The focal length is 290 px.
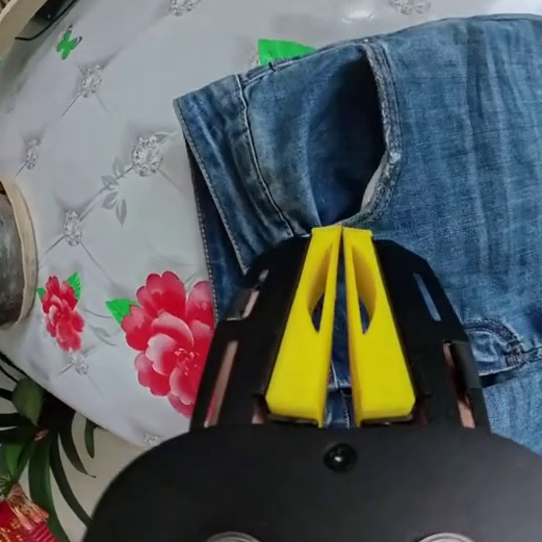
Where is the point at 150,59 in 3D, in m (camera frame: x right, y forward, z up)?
(-0.126, 0.222, 0.187)

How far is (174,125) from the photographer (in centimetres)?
22.5

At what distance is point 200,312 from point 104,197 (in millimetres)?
144

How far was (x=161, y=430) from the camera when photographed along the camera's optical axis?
0.947 ft

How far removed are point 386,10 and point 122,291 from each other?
1.113 feet

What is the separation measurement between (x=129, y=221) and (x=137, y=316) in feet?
0.29

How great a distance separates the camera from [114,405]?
0.30m

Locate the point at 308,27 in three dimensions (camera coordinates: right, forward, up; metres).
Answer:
(0.019, 0.179, 0.190)

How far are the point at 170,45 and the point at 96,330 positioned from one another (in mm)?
287

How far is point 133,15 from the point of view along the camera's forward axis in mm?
220

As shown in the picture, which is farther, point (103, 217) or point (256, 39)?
point (103, 217)

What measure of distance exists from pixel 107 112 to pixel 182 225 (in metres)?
0.14

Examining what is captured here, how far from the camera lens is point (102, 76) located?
0.789 feet

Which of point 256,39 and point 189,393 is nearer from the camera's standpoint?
point 256,39

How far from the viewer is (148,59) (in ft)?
0.73

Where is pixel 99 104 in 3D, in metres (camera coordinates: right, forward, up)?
(-0.185, 0.246, 0.156)

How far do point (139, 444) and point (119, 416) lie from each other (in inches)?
1.64

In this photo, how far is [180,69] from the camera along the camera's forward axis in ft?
0.71

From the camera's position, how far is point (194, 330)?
255 mm

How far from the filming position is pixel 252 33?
0.19 m
